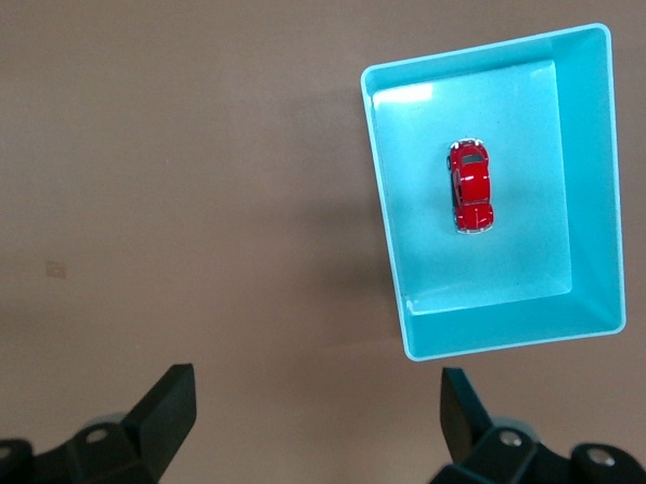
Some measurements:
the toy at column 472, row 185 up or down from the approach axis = up
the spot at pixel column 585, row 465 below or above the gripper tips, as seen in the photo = below
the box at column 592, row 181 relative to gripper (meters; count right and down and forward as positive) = (+0.283, -0.074, +0.306)
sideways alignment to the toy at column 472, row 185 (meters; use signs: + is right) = +0.157
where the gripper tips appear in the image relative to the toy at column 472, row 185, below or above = below
